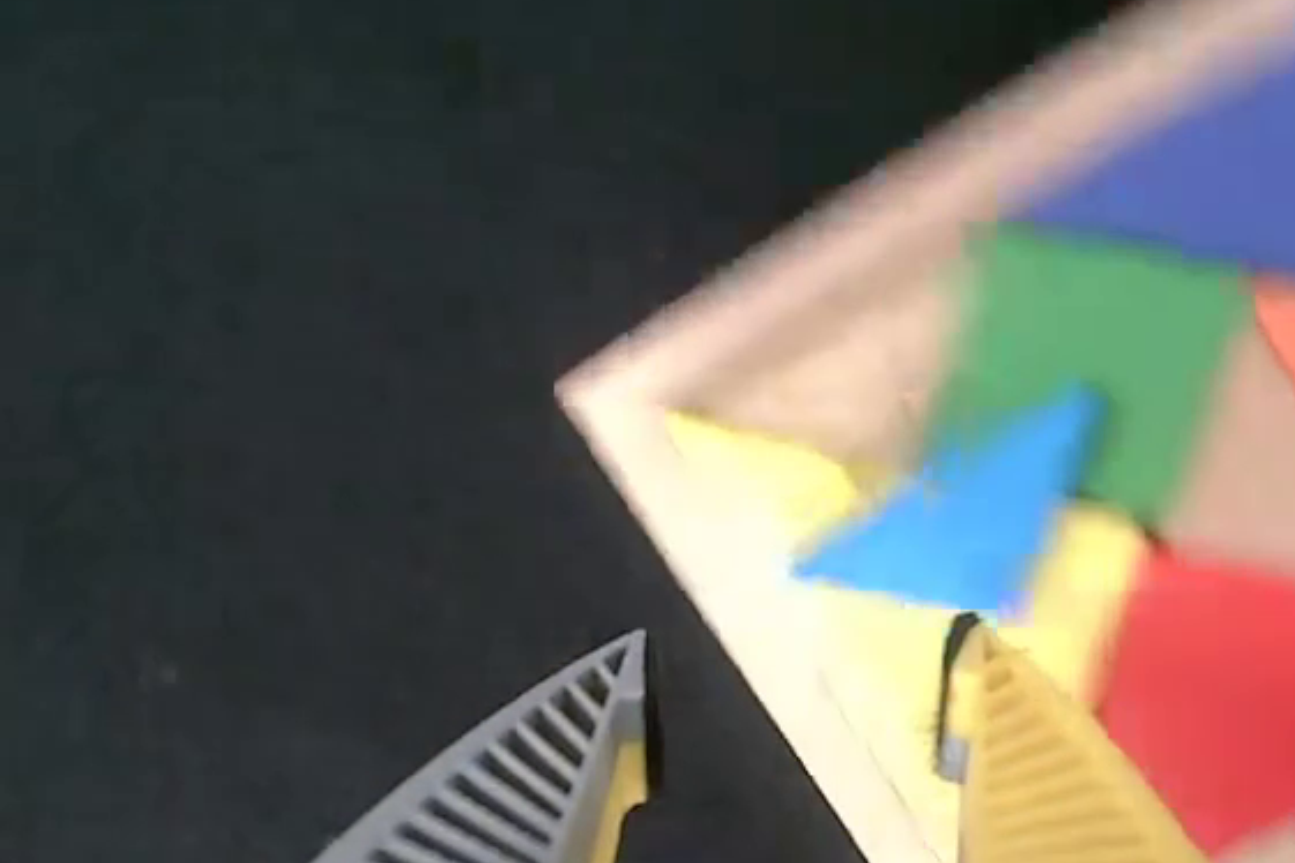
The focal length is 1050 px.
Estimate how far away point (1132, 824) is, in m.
0.094
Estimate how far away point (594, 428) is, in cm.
15.5
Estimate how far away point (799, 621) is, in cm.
15.4
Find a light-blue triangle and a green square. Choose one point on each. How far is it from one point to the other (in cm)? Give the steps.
Light-blue triangle: at (956, 538), depth: about 14.5 cm
Green square: at (1136, 321), depth: about 14.1 cm
Gap across the image: about 3.7 cm
Depth gap = 14.5 - 14.1 = 0.4 cm
Distance = sqrt(gap across the image^2 + depth gap^2) = sqrt(3.7^2 + 0.4^2) = 3.7 cm
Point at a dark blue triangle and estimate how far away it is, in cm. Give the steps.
Pixel: (1284, 171)
Edge pixels: (1247, 263), (1291, 60)
Size in the image = sqrt((1291 - 1247)^2 + (263 - 60)^2) = 208 px
Actual size: about 2.6 cm
Distance from the camera = focal length * actual size / size in the image = 1050 * 2.6 / 208 = 13.1 cm
